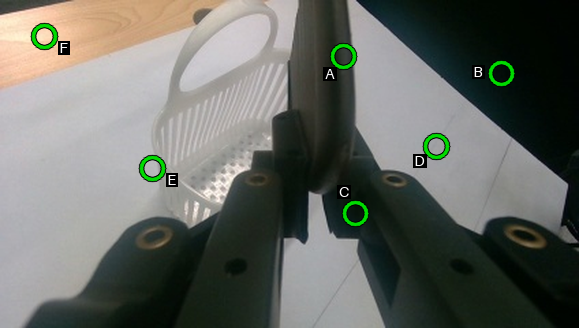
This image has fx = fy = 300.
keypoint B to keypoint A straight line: 23.3 inches
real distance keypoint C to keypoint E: 8.0 inches
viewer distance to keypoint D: 15.2 inches
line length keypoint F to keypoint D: 17.8 inches
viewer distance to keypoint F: 11.2 inches
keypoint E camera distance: 9.6 inches
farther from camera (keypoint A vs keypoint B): keypoint B
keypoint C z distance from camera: 3.5 inches
